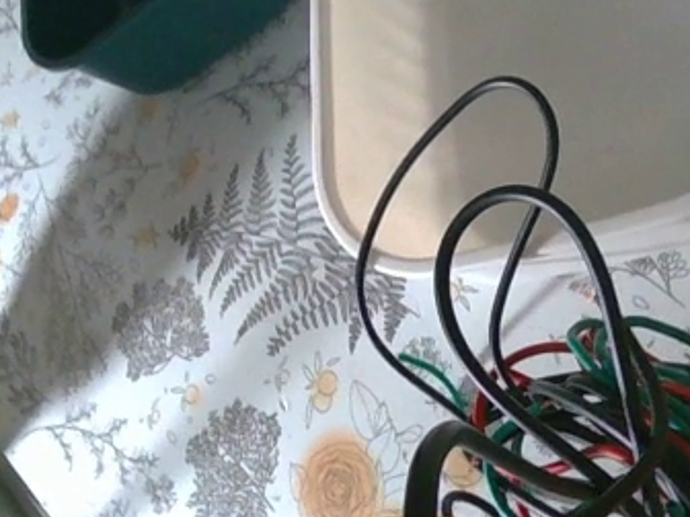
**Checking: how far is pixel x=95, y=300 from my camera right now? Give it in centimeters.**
Somewhere near 44.9 cm.

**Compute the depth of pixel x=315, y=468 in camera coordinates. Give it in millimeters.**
The camera is 332 mm from pixel x=315, y=468.

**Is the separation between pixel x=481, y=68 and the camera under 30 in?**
Yes

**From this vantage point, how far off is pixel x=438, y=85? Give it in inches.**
Depth: 13.4 in.

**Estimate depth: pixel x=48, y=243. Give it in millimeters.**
491 mm.

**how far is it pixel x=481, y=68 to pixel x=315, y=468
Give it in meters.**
~0.179 m

